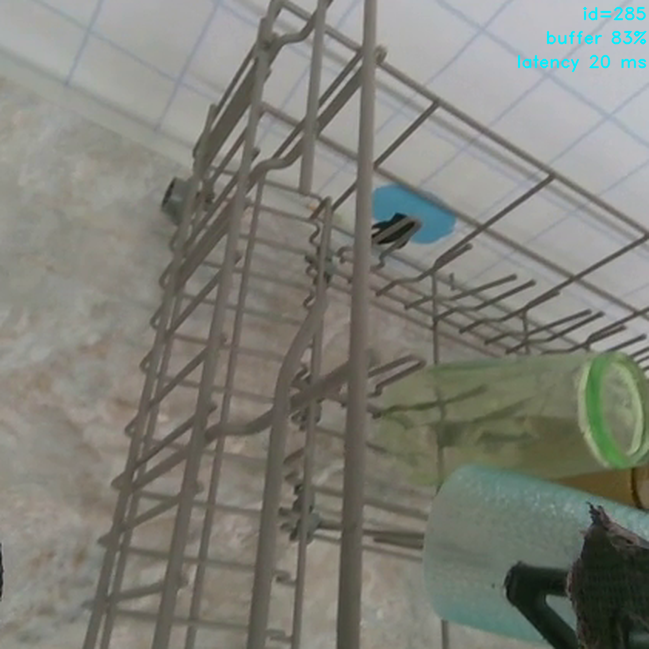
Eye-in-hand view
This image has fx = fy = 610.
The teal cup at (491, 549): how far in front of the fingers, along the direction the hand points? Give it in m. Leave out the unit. 0.133
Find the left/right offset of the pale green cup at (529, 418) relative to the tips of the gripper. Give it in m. 0.134 to the right
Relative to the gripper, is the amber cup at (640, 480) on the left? No.
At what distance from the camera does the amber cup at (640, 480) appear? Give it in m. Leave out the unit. 0.394
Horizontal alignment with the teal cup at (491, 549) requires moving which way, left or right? right
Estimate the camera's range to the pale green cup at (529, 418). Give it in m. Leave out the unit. 0.329
